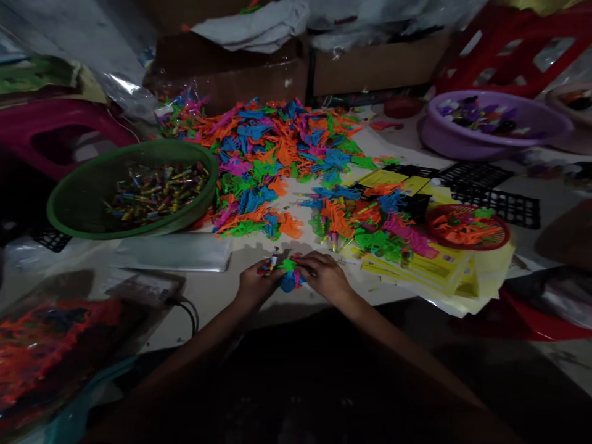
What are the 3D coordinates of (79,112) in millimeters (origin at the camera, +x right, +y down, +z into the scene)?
(-579, -389, 470)

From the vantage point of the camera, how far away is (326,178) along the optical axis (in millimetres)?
571

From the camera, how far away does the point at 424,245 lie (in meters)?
0.442

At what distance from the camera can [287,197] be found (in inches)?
21.16

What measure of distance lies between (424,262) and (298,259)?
0.847 ft

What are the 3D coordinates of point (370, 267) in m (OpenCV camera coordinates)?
(0.155, 0.126, 0.427)

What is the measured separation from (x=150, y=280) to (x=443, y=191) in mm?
751

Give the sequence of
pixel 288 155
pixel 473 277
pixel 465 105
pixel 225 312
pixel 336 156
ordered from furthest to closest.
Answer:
pixel 465 105
pixel 336 156
pixel 288 155
pixel 473 277
pixel 225 312

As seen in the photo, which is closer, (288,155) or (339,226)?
(339,226)

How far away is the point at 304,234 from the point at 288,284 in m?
0.151

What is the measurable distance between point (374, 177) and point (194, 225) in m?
0.512

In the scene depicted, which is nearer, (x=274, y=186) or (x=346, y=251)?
(x=346, y=251)

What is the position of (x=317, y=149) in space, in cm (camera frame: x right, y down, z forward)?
(6.2, -28.6, 58.6)

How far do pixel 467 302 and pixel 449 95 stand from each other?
743 mm

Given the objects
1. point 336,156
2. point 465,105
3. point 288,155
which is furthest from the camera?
point 465,105

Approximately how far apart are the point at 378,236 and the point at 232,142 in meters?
0.469

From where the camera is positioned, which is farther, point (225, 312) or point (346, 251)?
point (346, 251)

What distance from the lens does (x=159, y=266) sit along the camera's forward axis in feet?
1.338

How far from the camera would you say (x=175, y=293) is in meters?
0.381

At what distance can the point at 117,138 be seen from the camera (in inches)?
20.16

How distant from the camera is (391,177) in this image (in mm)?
550

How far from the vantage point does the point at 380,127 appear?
2.413 feet

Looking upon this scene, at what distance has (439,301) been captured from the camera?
1.286ft
